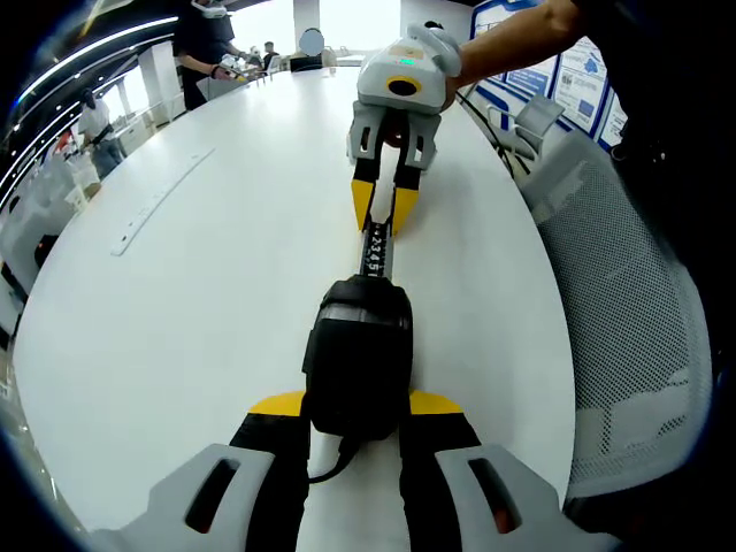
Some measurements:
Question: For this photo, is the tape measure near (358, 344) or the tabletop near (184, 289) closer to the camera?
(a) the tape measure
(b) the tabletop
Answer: (a)

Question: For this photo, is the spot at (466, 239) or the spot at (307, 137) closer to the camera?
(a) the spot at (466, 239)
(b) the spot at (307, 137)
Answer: (a)

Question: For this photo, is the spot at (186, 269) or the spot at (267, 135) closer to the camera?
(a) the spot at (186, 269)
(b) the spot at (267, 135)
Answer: (a)

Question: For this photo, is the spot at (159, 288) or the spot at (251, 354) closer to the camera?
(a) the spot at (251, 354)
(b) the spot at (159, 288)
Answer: (a)

